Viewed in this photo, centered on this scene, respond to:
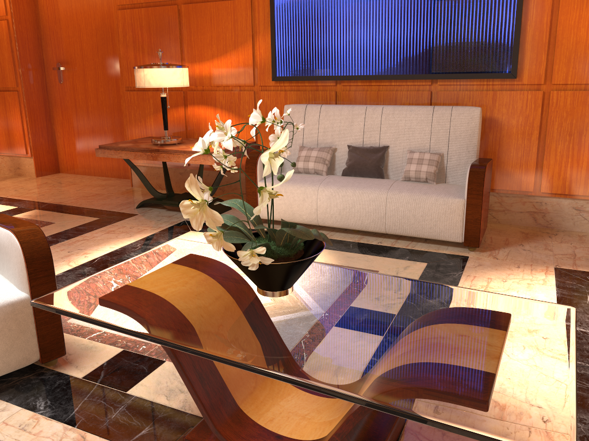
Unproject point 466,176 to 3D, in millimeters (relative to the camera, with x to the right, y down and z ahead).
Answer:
(1257, -173, 3731)

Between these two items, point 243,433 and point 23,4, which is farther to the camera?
point 23,4

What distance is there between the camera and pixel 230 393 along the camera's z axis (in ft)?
5.43

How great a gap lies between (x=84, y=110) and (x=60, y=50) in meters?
0.76

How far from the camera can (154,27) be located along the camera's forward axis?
4987mm

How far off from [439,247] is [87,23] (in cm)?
469

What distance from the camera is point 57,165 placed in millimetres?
6532

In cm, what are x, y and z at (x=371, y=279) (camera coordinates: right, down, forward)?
(27, 28, 177)

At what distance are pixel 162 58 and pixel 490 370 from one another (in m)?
4.57

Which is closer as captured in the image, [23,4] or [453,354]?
[453,354]

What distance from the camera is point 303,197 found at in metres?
3.88

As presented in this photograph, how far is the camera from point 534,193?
389 cm

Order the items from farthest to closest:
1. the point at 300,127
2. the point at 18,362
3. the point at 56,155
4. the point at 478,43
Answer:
the point at 56,155 → the point at 478,43 → the point at 18,362 → the point at 300,127

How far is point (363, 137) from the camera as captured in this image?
402 centimetres

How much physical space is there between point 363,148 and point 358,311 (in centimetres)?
257

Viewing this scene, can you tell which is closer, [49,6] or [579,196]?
[579,196]

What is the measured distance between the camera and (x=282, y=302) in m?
1.61

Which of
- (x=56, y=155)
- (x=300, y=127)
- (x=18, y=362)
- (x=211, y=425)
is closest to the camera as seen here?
(x=211, y=425)

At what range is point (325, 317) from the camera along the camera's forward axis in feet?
4.93

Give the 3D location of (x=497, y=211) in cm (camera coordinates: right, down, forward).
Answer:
(162, 9, 406)

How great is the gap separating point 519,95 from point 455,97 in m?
0.45

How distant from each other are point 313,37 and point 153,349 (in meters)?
2.96

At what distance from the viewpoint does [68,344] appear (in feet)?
7.68
